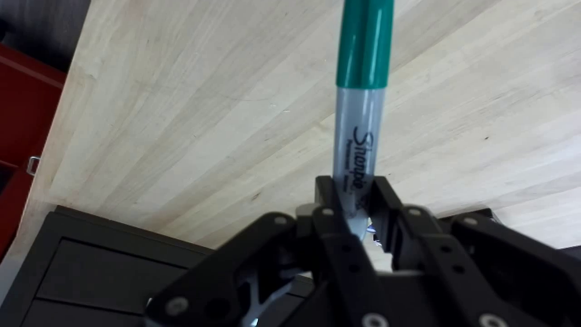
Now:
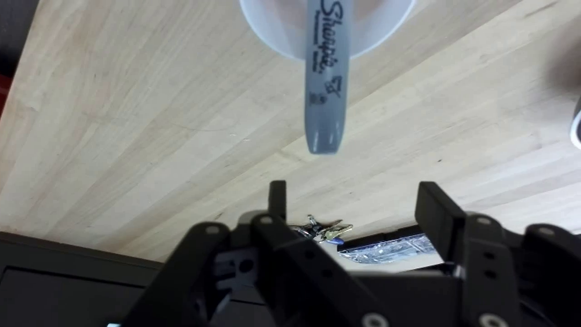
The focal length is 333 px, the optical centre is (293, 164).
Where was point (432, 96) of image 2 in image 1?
[480, 61]
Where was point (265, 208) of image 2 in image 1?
[301, 188]
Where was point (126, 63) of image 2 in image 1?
[176, 27]
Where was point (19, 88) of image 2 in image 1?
[81, 54]
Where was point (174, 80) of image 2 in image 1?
[220, 45]
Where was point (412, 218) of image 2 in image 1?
[454, 206]
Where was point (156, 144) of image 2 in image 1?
[200, 115]
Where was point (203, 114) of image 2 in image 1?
[245, 82]
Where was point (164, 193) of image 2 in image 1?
[206, 169]
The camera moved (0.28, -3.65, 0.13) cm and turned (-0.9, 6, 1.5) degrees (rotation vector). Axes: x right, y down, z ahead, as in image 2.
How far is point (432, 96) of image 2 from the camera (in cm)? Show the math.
In image 1: (480, 61)
Lens distortion: small
Corrected for the turn = (480, 61) rotated by (0.9, -6, -1.5) degrees = (435, 56)
Parallax in y = 56 - 96 = -40 px
Pixels from centre = 56 - 164 = -108 px
Depth = (focal length × move down - pixels from centre × move ahead) / parallax = (333 × (-3.65) - (-108) × 0.13) / (-40) = (-1215.45 - (-14.04)) / (-40) = -1201.41 / (-40) = 30.0 cm
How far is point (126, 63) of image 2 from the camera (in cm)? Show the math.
In image 1: (176, 27)
Lens distortion: small
Corrected for the turn = (176, 27) rotated by (0.9, -6, -1.5) degrees = (130, 18)
Parallax in y = 18 - 63 = -45 px
Pixels from centre = 18 - 164 = -146 px
Depth = (focal length × move down - pixels from centre × move ahead) / parallax = (333 × (-3.65) - (-146) × 0.13) / (-45) = (-1215.45 - (-18.98)) / (-45) = -1196.47 / (-45) = 26.6 cm
